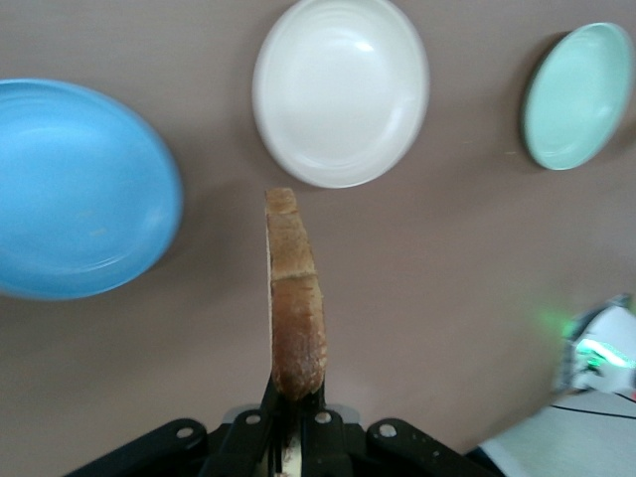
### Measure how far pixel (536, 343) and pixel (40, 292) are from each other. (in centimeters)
86.7

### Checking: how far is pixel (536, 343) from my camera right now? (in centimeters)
81.1

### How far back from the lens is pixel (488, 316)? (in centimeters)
70.7

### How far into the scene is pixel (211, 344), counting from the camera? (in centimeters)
49.1

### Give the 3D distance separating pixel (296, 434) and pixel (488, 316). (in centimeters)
66.6

